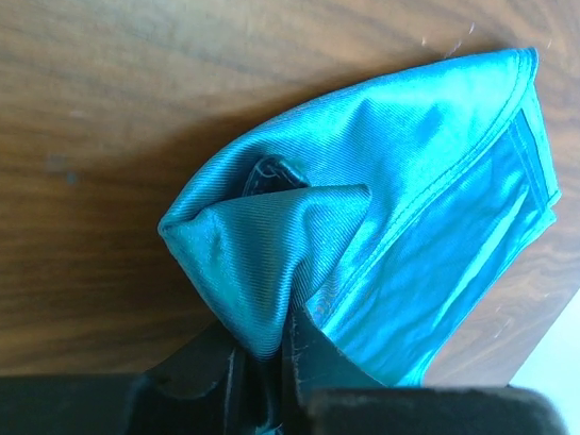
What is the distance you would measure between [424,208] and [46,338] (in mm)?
152

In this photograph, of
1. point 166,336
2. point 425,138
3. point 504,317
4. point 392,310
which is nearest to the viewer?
point 166,336

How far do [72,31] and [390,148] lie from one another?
0.343ft

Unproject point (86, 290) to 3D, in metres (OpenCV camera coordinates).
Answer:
(-0.055, 0.020, 0.111)

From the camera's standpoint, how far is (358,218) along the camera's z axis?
0.13 m

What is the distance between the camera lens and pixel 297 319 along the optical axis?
0.351 ft

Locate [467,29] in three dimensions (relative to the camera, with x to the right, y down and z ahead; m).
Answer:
(0.063, -0.067, 0.147)

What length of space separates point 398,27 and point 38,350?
14.0cm

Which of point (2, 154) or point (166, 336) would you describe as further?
point (166, 336)

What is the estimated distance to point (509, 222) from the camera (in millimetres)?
255

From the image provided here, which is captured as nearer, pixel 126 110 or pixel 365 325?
pixel 126 110

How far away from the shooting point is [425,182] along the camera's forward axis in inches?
6.88

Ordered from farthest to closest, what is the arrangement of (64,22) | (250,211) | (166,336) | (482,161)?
(482,161)
(166,336)
(250,211)
(64,22)

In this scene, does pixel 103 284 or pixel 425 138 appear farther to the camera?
pixel 425 138

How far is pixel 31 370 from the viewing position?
113 millimetres

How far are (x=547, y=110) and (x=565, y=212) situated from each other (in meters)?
0.15

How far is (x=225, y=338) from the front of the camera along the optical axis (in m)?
0.10

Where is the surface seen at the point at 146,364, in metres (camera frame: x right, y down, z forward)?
(-0.028, 0.029, 0.081)

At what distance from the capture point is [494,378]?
0.51 meters

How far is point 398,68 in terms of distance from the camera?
137mm

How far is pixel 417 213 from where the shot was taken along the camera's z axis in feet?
0.60

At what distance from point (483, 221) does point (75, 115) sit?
0.707ft
